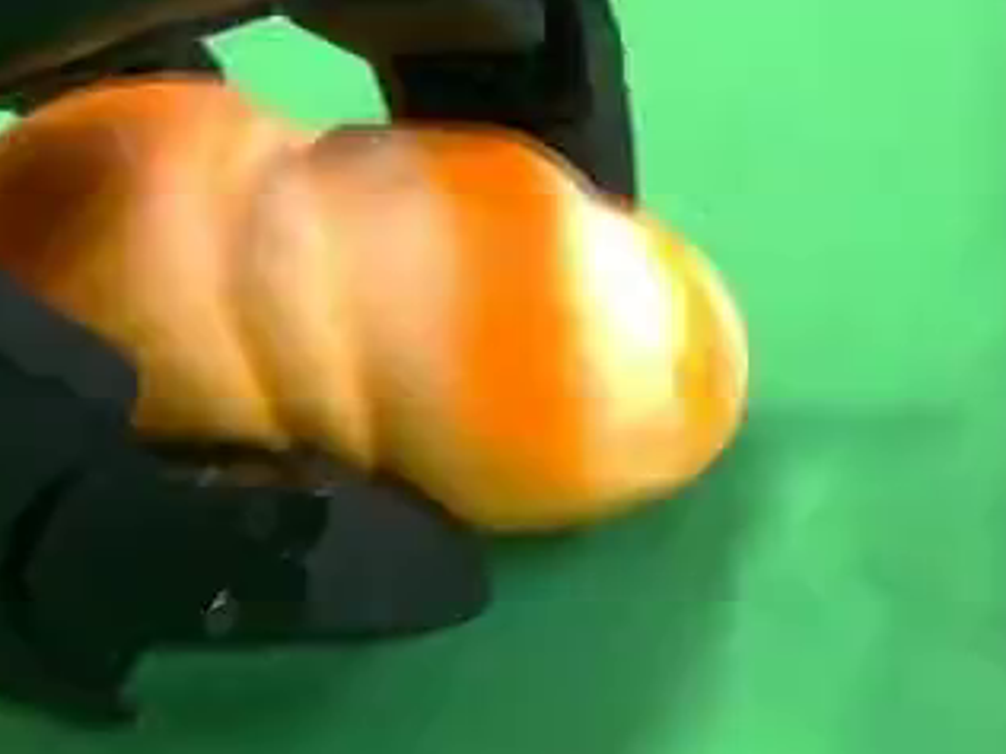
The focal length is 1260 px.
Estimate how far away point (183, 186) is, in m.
0.127
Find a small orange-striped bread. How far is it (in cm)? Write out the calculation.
Position in the image: (415, 303)
Endpoints: (292, 446), (380, 124)
Apparent size = √((380 - 292)² + (446 - 124)²) = 334 px
Physical size ≈ 3.6 cm
Distance from the camera = focal length · physical size / apparent size = 1260 · 3.6 / 334 = 13.6 cm
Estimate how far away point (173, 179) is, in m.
0.127
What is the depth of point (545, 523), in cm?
14.5
